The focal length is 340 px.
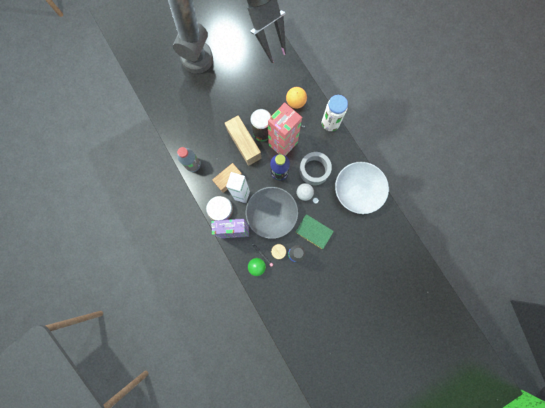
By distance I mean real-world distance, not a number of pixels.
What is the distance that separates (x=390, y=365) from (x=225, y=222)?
681mm

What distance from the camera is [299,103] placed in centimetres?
115.8

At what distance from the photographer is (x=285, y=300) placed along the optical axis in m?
1.09

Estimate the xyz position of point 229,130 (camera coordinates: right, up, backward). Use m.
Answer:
(-0.142, 0.244, -1.129)

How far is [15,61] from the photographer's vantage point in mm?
1983

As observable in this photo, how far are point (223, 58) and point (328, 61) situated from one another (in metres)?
0.93

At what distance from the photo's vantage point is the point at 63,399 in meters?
1.24

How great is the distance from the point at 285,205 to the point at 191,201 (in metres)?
0.84

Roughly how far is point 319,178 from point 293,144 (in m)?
0.15

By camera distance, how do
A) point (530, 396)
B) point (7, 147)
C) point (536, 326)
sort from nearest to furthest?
point (530, 396)
point (536, 326)
point (7, 147)

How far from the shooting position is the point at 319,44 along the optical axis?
1985 millimetres

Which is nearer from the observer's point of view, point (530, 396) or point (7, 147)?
point (530, 396)

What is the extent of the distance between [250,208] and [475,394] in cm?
90.6

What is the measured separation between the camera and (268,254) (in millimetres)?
1121

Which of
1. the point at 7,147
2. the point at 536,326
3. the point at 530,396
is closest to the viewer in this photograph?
the point at 530,396

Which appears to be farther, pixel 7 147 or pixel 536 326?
pixel 7 147

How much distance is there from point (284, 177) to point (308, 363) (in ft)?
1.97

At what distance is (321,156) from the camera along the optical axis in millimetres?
1128

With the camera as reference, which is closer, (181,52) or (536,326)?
(181,52)

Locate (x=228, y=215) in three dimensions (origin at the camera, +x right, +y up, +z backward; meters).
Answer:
(-0.144, -0.037, -1.111)

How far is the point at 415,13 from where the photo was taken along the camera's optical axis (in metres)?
2.02

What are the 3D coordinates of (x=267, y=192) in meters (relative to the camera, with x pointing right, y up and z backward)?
(-0.017, 0.040, -1.123)

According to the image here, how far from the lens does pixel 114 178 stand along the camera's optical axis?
1855mm
